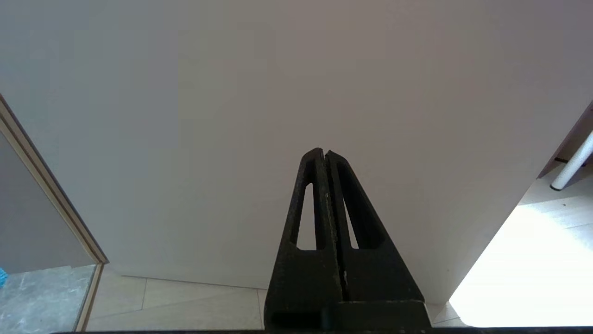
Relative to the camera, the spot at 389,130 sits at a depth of 48.4 cm.
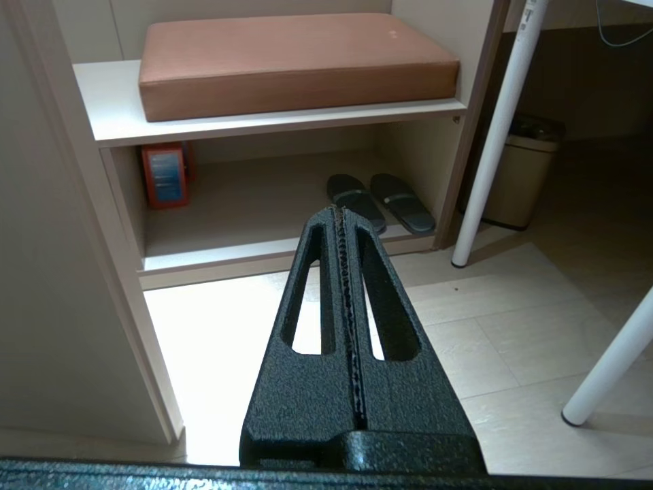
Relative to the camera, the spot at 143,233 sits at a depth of 115.2 cm.
